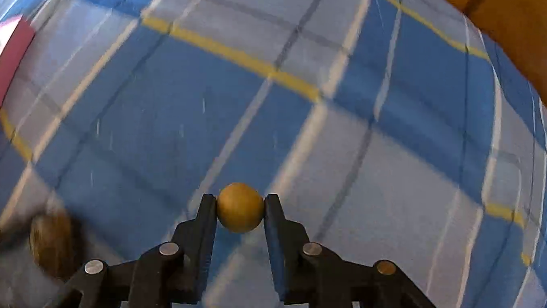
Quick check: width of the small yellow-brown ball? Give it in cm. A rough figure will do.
~2 cm

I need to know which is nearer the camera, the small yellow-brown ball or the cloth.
the small yellow-brown ball

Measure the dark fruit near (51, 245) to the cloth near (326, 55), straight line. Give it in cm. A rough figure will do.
~23 cm

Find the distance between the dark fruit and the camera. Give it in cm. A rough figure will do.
~11 cm

